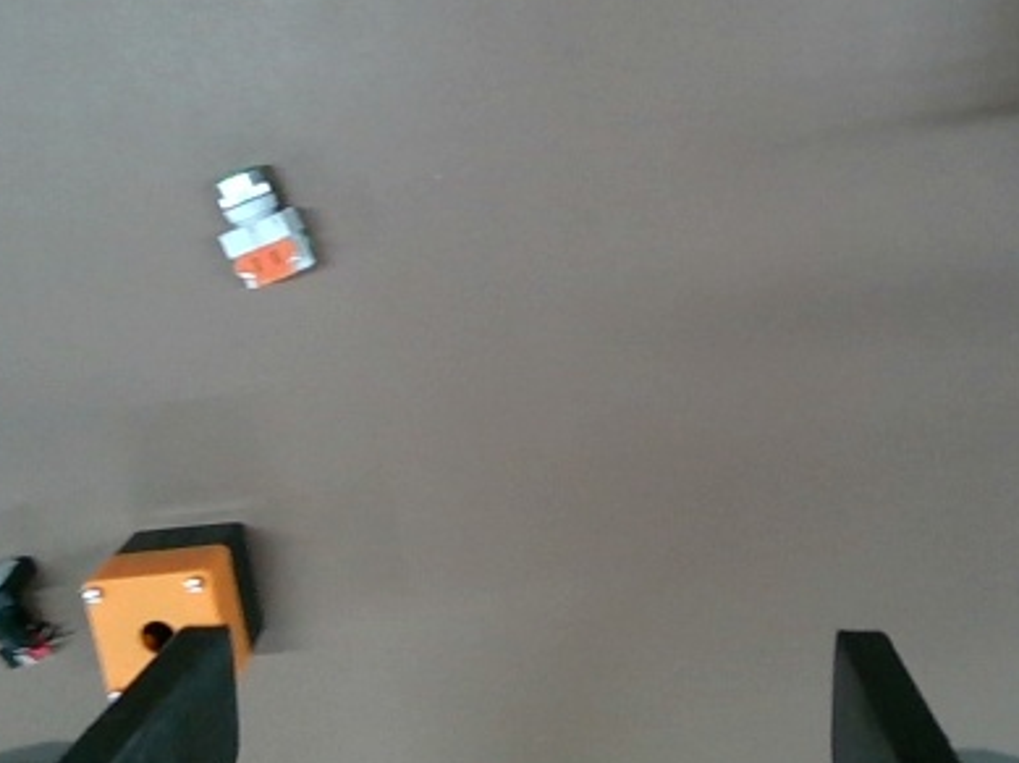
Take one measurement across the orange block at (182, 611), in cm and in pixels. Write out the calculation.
True size ≈ 8.2 cm
Endpoints: (89, 627), (241, 602)
Size in pixels = √((241 − 89)² + (627 − 602)²) = 154 px
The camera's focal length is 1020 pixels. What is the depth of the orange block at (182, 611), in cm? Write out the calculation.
Distance = focal length × true size / size in pixels = 1020 × 8.2 / 154 = 54.3 cm
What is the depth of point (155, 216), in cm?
57.5
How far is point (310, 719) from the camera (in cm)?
65.4
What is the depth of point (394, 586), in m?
0.63
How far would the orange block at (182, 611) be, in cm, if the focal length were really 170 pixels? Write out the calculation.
Distance = focal length × true size / size in pixels = 170 × 8.2 / 154 = 9.1 cm
